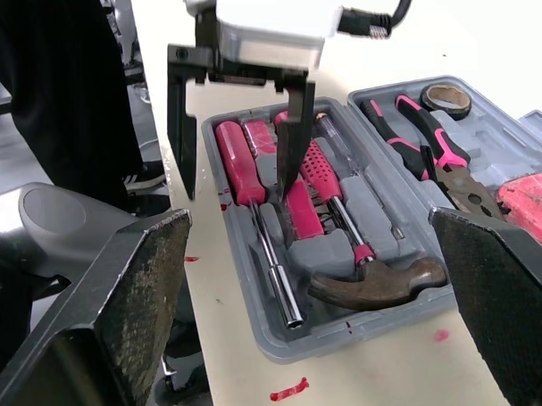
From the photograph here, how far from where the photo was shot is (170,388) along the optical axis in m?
0.738

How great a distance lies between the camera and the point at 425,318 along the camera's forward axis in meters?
0.179

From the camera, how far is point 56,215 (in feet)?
1.072

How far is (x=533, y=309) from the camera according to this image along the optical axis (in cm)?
6.0

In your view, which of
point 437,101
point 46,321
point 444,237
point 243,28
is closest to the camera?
point 46,321

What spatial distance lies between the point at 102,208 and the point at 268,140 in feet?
0.709

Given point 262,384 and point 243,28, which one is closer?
point 243,28

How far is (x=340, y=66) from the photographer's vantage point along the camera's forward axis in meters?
0.377

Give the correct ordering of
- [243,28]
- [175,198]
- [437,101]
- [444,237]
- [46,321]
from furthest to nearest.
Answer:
[437,101] > [175,198] > [243,28] > [444,237] > [46,321]

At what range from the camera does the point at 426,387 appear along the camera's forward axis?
0.169m

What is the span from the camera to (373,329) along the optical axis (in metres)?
0.172

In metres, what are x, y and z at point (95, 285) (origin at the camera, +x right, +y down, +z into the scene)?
(-0.031, 0.014, 0.062)

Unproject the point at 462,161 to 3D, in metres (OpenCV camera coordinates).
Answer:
(0.138, -0.030, 0.247)

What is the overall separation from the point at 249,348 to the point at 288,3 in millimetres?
160

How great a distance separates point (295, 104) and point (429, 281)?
128 mm

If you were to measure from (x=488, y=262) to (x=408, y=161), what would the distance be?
0.627 feet

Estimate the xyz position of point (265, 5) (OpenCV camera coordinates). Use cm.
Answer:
(-0.2, -6.9, 12.1)

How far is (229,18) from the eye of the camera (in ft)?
0.392

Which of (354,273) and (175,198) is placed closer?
(354,273)

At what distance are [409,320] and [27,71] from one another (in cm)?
85.2

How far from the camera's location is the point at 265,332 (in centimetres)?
17.5

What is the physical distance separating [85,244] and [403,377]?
299 mm

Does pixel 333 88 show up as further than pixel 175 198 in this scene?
Yes
